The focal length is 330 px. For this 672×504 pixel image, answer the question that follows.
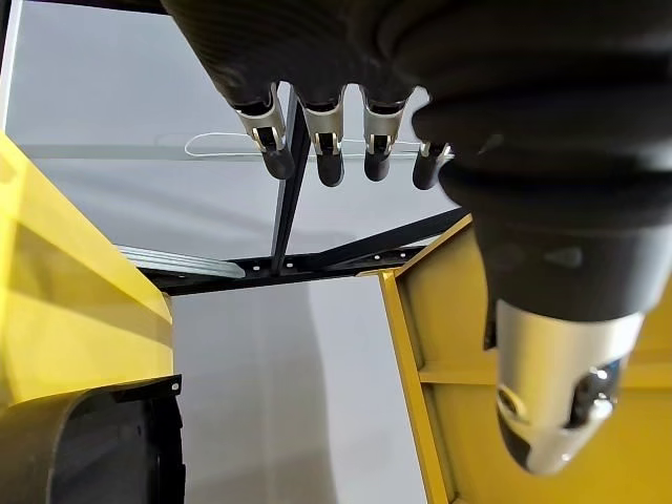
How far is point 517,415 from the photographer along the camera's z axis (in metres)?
0.085

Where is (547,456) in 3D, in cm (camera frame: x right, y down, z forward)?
(5.4, 4.9, 8.7)

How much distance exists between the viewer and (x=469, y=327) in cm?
40.7

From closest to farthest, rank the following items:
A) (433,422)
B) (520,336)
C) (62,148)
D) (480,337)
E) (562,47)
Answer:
(562,47) → (520,336) → (480,337) → (433,422) → (62,148)

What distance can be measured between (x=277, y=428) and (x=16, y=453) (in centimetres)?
63.6

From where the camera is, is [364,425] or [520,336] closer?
[520,336]

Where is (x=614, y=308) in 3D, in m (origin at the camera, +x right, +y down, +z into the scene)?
(0.050, 0.007, 0.061)

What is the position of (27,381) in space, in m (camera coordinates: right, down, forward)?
(-0.145, 0.051, 0.150)

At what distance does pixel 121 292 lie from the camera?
0.906ft

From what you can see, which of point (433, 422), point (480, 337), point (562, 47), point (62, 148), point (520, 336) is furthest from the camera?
point (62, 148)

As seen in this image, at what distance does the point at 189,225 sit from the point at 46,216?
23.93 inches

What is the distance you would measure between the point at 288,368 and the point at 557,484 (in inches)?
20.27

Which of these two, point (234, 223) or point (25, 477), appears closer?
point (25, 477)

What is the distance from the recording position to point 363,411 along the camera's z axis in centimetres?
73.1

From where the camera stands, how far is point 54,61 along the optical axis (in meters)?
0.763

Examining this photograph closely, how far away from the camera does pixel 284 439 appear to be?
2.204 feet

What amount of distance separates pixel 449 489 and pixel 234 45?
525mm

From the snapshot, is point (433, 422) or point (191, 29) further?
point (433, 422)

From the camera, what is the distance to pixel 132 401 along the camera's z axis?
0.826 feet

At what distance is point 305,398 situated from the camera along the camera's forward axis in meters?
0.705

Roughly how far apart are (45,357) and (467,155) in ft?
0.694

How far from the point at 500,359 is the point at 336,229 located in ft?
2.617

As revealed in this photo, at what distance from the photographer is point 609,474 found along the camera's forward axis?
263 millimetres
